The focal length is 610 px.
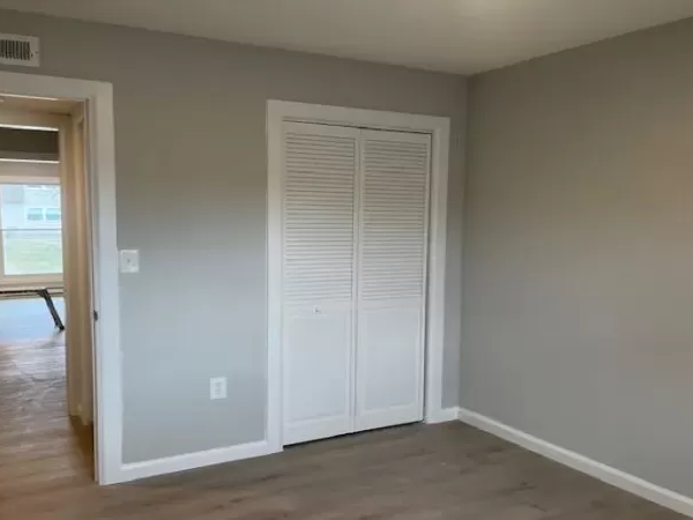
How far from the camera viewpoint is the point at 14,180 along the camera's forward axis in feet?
31.6

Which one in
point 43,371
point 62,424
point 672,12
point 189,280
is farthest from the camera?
point 43,371

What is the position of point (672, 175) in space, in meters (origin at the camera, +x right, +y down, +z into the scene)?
(1.50, -0.39, 2.87)

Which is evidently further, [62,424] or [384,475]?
[62,424]

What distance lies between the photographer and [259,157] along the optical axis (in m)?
3.30

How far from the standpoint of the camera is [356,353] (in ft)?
12.4

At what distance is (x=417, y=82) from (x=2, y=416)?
139 inches

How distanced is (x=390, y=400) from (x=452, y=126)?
179cm

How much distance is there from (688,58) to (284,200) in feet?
6.73

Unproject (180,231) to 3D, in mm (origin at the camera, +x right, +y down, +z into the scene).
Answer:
(-849, -145, 3124)

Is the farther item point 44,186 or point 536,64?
point 44,186

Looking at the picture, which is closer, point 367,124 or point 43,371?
point 367,124

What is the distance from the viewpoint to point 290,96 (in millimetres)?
3368

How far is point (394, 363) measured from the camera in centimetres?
394

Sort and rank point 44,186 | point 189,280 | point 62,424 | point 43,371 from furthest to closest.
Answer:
point 44,186, point 43,371, point 62,424, point 189,280

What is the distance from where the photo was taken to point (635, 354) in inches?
120

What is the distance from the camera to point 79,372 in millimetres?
4118

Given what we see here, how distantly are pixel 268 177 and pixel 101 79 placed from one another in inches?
37.7

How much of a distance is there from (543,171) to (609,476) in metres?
1.65

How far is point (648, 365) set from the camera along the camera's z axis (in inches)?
118

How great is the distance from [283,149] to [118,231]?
99 cm

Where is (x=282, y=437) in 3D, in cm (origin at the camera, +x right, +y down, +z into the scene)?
(-37, 102, 354)

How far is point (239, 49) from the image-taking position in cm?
321
